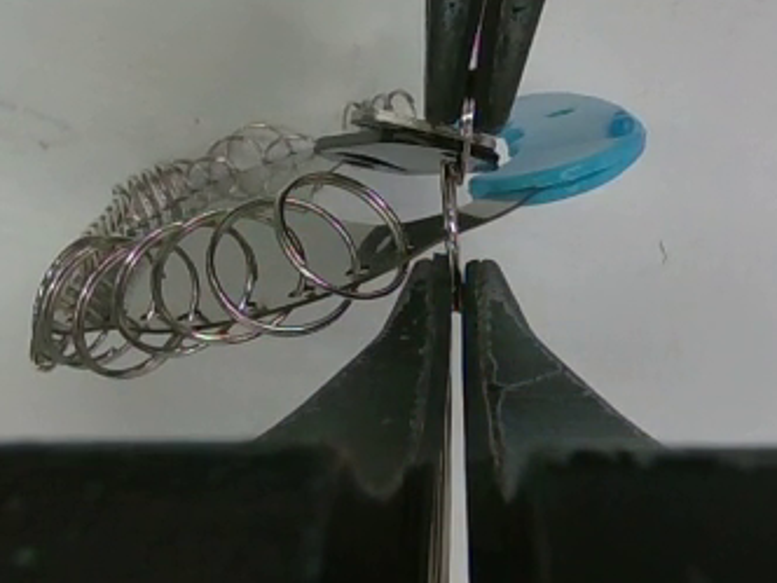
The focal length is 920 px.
Without touching the camera, which way should the light blue curved segment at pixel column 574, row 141 be moved sideways so that it's centred horizontally in the frame?
Options: left | right
Answer: left
If the gripper moves 5 cm forward, will its fingertips undershoot the light blue curved segment?
Options: No | Yes
Answer: No
